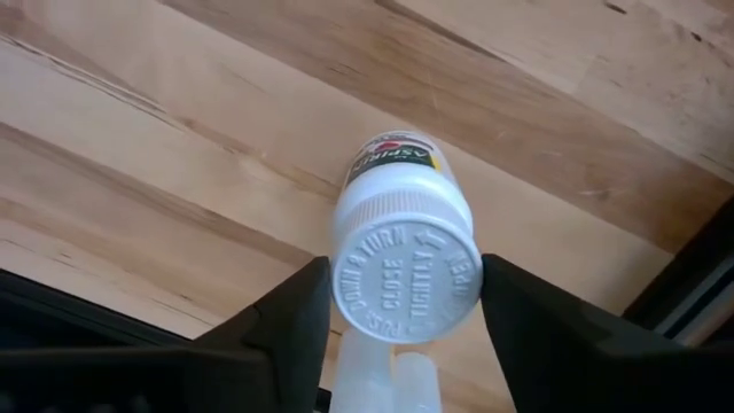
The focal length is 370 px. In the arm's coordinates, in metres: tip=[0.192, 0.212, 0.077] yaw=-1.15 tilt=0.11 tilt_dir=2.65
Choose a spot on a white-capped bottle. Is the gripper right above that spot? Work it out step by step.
White-capped bottle: at (404, 270)
Going straight down, the gripper lands at: (411, 270)
Offset right in the picture ≈ -0.002 m
Offset up in the picture ≈ 0.005 m
Picture right, in the arm's axes = (cos(yaw), sin(yaw)) = (cos(-1.15), sin(-1.15)) = (0.408, -0.913)
Picture up, in the arm's axes = (-sin(yaw), cos(yaw)) = (0.913, 0.408)
Move = offset right · picture right + offset up · picture up = -0.002 · (0.408, -0.913) + 0.005 · (0.913, 0.408) = (0.004, 0.004) m
Goal = tip + move = (0.192, 0.212) + (0.004, 0.004) = (0.196, 0.216) m
Length of the move = √(0.004² + 0.004²) = 0.006 m
Lined up (within 0.02 m)? 0.006 < 0.02, so yes
